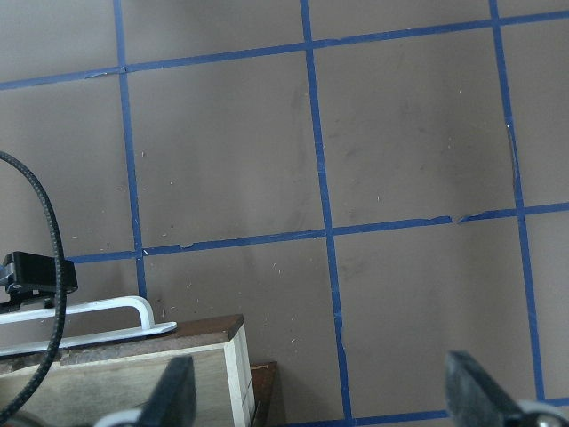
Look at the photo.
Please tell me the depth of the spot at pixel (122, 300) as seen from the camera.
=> Depth: 41 cm.
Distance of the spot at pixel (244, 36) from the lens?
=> 53 cm or so.
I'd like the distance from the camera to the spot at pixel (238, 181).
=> About 53 cm from the camera.
